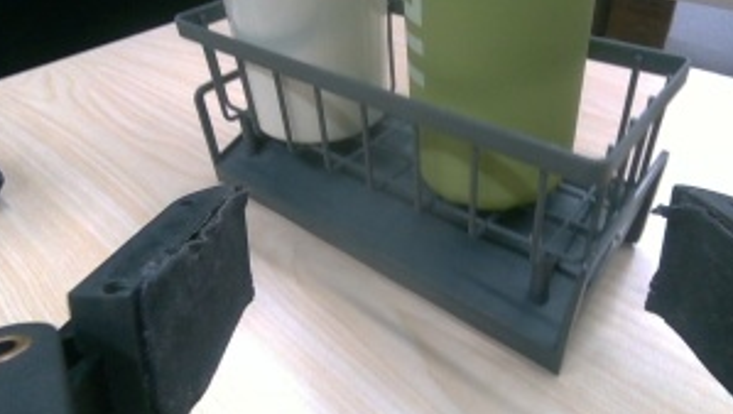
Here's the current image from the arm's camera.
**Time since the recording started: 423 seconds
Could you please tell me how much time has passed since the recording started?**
423 seconds

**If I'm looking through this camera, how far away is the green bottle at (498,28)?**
16.6 centimetres

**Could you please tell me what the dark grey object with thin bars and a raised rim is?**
A wire rack or caddy

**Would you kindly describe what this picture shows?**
A dark grey rack holding a white container and a green one stands on a light wooden table, with the dark jaws of a gripper on either side.

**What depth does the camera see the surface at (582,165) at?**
15.5 centimetres

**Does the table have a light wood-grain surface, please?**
Yes, the tabletop has a light wood-grain look.

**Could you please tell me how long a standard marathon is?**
About 42.2 kilometres

